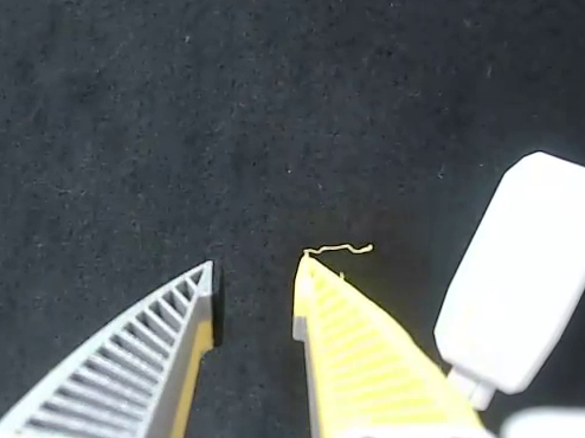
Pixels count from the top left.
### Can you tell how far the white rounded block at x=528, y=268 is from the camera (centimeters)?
Roughly 11.3 centimeters.

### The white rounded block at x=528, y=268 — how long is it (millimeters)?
Roughly 50 millimeters.

